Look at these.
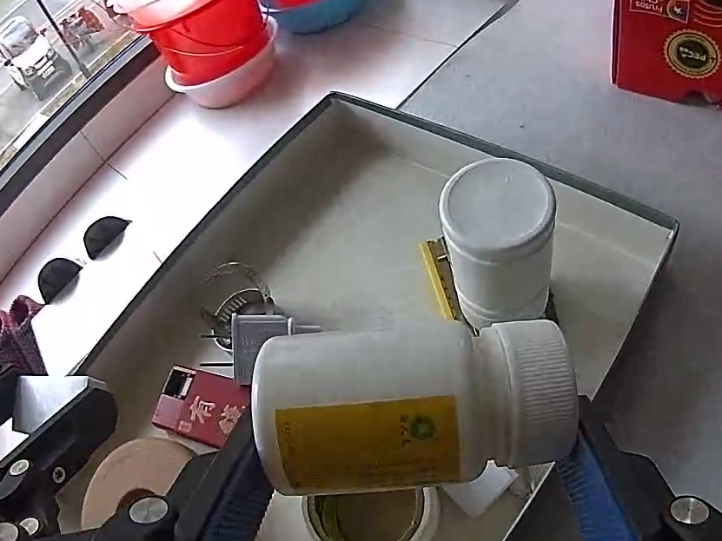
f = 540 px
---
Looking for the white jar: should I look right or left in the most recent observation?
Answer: Right
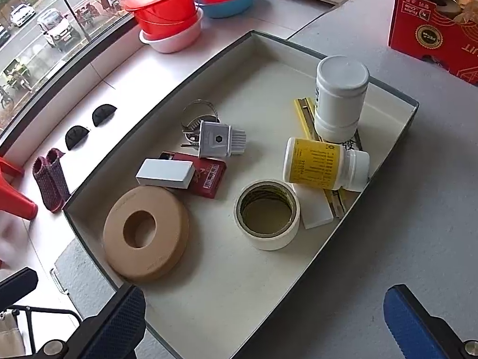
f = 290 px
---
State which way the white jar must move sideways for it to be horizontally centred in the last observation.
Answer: Left
